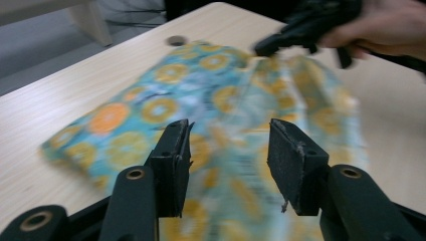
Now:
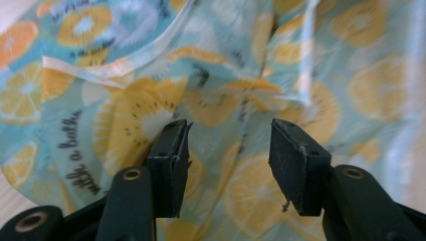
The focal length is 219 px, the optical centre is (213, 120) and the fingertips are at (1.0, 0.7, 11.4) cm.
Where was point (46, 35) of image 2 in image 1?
[132, 114]
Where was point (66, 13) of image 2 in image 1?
[145, 101]
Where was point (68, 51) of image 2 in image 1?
[148, 126]
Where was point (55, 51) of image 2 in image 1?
[140, 125]
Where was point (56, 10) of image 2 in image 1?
[137, 99]
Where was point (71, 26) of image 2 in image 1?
[149, 110]
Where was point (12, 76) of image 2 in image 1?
[114, 139]
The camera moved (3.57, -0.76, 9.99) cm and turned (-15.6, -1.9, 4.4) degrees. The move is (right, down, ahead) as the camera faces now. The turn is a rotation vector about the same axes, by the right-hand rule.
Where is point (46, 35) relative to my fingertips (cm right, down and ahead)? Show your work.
Same point in image 1: (132, 114)
Lens distortion: small
Corrected for the turn = (132, 114) rotated by (15.6, 1.9, -4.4) degrees = (134, 59)
Parallax in x = 134 − 46 = 88 px
Pixels from centre = 134 − 213 = -79 px
Depth = (focal length × move right − pixels from centre × move ahead) / parallax = (219 × 3.57 − (-79) × 9.99) / 88 = (781.83 − (-789.21)) / 88 = 1571.04 / 88 = 17.9 cm
Right of the camera ≈ -13.8 cm
Down from the camera ≈ -7.0 cm
From the fingertips = (right, down, depth) − fingertips = (-13.8, -7.0, 17.9) − (1.0, 0.7, 11.4) = (-14.8, -7.7, 6.5) cm
Between the fingers? no
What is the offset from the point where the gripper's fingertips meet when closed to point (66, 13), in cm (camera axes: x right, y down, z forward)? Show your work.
Same point in image 1: (145, 101)
Lens distortion: small
Corrected for the turn = (145, 101) rotated by (15.6, 1.9, -4.4) degrees = (145, 44)
Parallax in x = 145 − 66 = 79 px
Pixels from centre = 145 − 213 = -68 px
Depth = (focal length × move right − pixels from centre × move ahead) / parallax = (219 × 3.57 − (-68) × 9.99) / 79 = (781.83 − (-679.32)) / 79 = 1461.15 / 79 = 18.5 cm
Right of the camera ≈ -12.5 cm
Down from the camera ≈ -9.2 cm
From the fingertips = (right, down, depth) − fingertips = (-12.5, -9.2, 18.5) − (1.0, 0.7, 11.4) = (-13.5, -9.9, 7.1) cm
Between the fingers? no
